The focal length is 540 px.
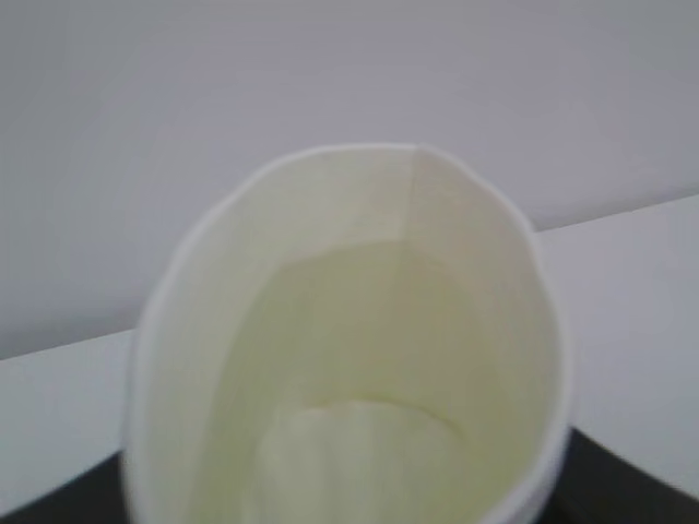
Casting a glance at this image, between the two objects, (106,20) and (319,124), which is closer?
(106,20)

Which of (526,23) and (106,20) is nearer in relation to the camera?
(106,20)

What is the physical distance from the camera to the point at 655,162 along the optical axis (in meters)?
0.540

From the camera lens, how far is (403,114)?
39.0 centimetres

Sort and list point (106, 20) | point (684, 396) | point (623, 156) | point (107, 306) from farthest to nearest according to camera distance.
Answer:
point (623, 156) → point (107, 306) → point (684, 396) → point (106, 20)

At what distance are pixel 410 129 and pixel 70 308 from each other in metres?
0.277

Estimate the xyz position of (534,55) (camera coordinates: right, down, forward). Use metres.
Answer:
(0.137, -0.140, 0.400)

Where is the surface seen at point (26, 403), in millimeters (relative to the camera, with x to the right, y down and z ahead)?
(-190, 94, 320)

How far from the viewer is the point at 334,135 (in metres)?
0.380

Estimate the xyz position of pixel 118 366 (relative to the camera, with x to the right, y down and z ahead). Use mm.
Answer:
(-148, 78, 347)

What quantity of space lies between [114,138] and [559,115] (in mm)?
342

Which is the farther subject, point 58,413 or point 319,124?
point 319,124

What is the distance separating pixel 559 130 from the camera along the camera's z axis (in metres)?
0.460

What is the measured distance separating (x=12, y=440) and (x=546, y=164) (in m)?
0.441

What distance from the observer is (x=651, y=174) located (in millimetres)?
550

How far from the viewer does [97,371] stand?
343 mm

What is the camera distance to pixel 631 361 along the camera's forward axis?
357mm

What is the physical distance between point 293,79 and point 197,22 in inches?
2.64

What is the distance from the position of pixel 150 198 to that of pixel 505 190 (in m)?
0.301

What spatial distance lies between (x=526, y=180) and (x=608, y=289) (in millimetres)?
117

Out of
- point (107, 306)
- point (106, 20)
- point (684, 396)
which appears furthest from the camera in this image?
point (107, 306)

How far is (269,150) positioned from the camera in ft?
1.203

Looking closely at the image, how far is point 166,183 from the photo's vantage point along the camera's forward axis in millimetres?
354
